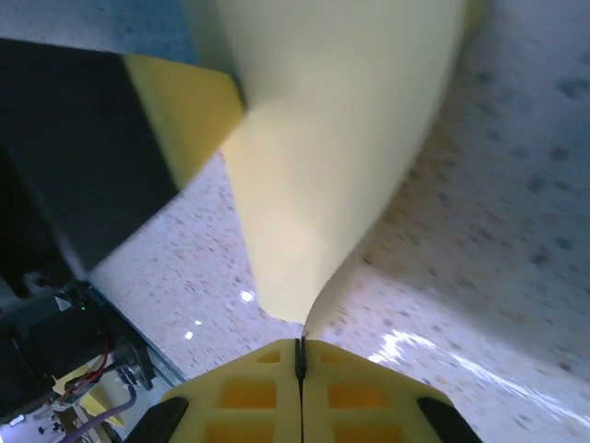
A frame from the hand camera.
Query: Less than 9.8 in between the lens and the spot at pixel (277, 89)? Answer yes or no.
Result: Yes.
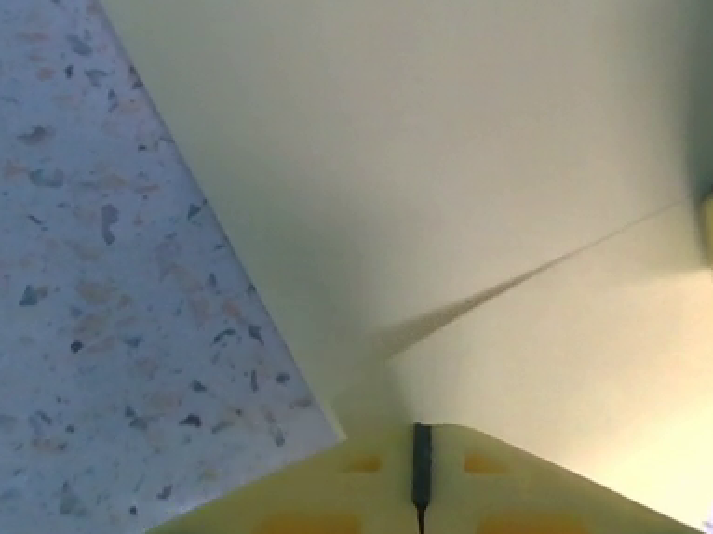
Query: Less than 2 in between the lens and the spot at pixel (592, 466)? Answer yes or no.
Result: No.
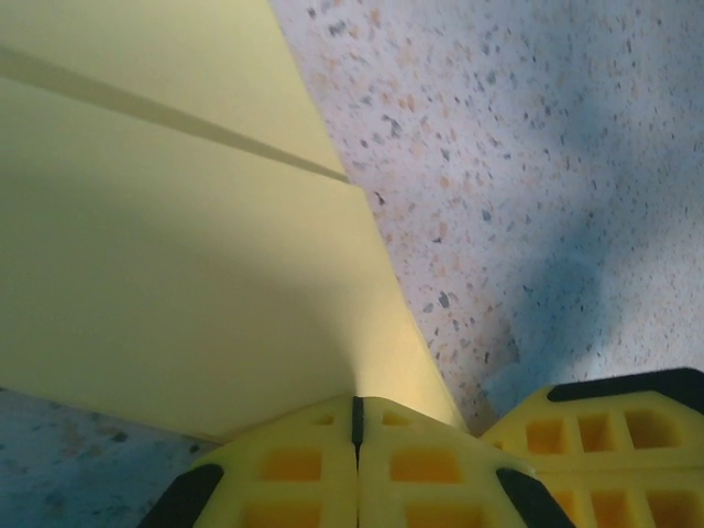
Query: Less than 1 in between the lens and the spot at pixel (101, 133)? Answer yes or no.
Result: No.
